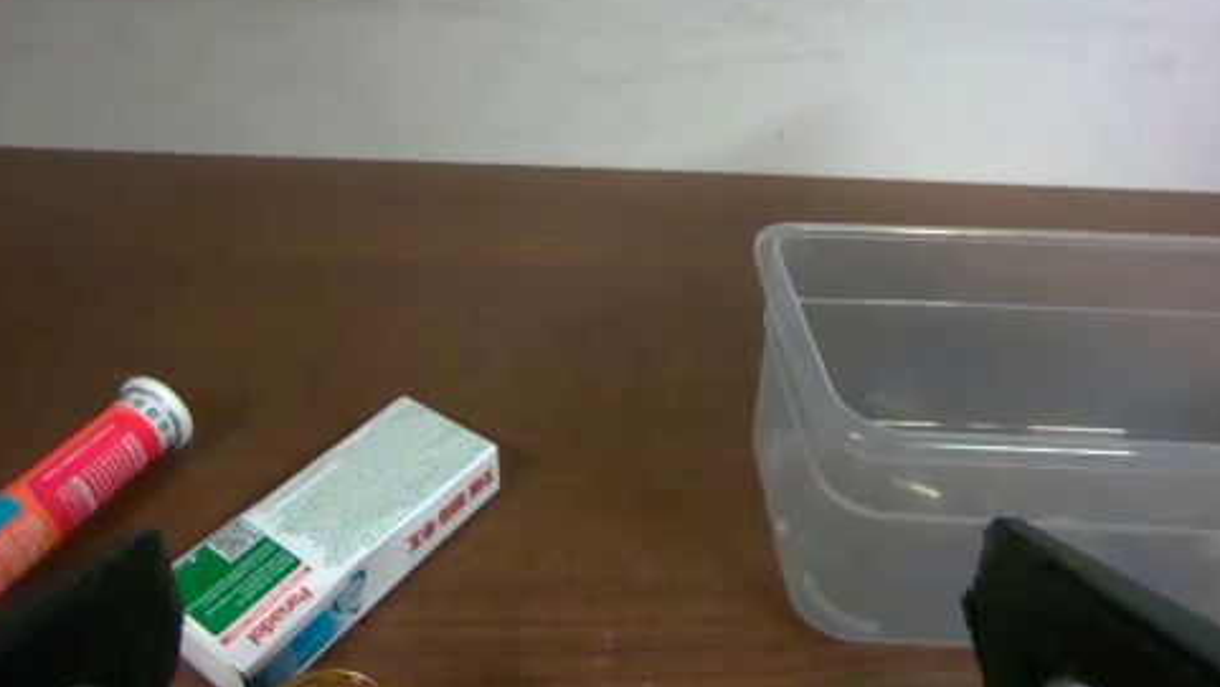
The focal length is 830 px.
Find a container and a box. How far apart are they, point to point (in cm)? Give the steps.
Container: at (1079, 381), depth ≈ 36.4 cm
Box: at (295, 569), depth ≈ 26.8 cm
Offset in the image plane ≈ 31.8 cm
Depth offset = 36.4 − 26.8 = 9.6 cm
Straight-line distance = √(offset in the image plane² + depth offset²) = √(31.8² + 9.6²) = 33.2 cm
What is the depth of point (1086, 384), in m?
0.36
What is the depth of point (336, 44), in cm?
59.5
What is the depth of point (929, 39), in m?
0.58
